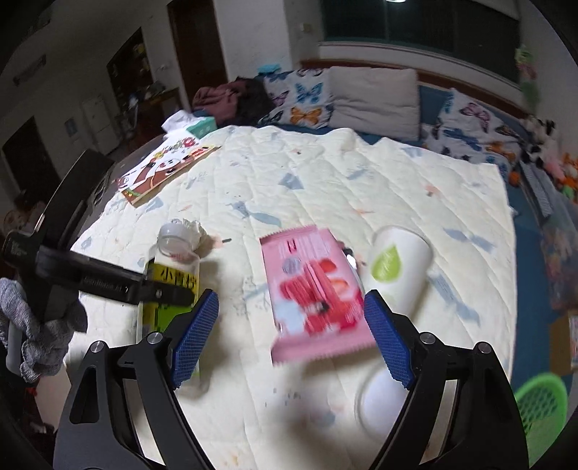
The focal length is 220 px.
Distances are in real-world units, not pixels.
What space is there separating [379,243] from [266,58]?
2.035m

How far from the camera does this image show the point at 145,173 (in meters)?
0.469

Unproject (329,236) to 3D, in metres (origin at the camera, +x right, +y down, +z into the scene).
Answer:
(0.034, 0.003, 0.197)

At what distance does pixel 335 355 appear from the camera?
175mm

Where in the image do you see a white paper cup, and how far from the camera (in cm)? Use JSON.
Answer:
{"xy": [397, 267], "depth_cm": 15.9}

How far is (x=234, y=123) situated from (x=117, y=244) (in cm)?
151.9

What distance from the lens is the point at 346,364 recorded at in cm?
16.8

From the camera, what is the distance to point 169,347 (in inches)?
2.71

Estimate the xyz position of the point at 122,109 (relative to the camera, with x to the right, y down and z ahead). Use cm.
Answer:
(-264.2, -193.1, 231.5)

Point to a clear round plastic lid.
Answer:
(379, 401)

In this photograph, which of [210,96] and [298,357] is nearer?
[298,357]

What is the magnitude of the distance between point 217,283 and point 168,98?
3115 millimetres

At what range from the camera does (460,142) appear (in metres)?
0.915

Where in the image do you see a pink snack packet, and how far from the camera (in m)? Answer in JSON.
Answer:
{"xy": [310, 289], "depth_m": 0.163}

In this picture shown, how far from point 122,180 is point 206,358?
0.519 meters

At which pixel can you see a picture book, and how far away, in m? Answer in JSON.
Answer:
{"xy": [166, 162], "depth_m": 0.488}

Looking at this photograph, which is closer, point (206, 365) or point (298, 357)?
point (298, 357)

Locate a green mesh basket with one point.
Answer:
(542, 408)

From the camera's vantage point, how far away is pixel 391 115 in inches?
43.71

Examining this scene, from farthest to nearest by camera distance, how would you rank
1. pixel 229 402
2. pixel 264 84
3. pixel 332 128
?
pixel 264 84, pixel 332 128, pixel 229 402

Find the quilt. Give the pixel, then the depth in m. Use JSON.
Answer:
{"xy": [361, 188], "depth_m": 0.333}

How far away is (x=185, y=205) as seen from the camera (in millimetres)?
364

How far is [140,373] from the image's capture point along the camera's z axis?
0.051 meters
